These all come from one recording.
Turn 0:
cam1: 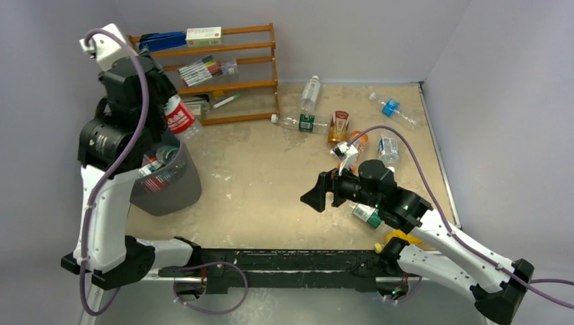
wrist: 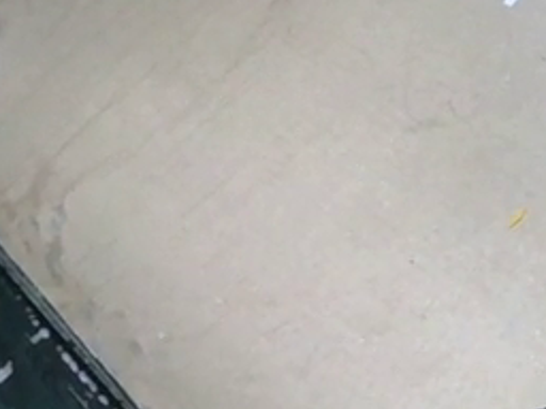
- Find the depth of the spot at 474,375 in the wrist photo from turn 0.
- 0.336 metres
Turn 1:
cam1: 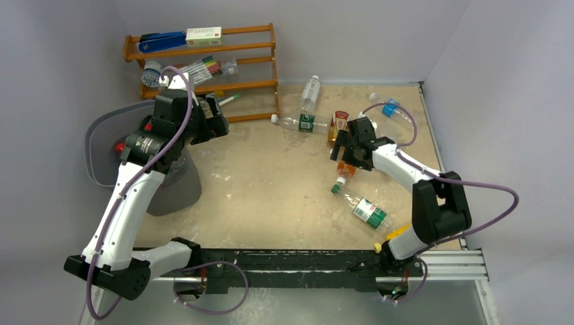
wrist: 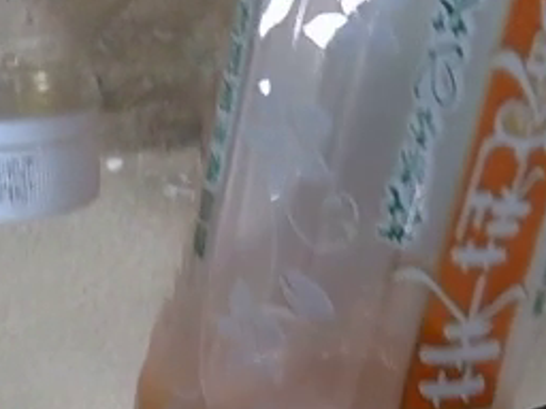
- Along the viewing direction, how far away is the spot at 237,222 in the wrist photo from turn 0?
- 0.407 metres
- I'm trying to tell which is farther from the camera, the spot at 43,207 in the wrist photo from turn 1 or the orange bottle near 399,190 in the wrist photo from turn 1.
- the spot at 43,207 in the wrist photo from turn 1
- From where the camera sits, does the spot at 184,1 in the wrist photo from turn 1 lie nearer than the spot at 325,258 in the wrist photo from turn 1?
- no
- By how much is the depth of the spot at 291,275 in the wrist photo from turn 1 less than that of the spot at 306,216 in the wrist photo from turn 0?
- 0.263 metres
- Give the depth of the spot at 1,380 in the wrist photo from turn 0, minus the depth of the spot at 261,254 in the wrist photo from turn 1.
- 0.321 metres
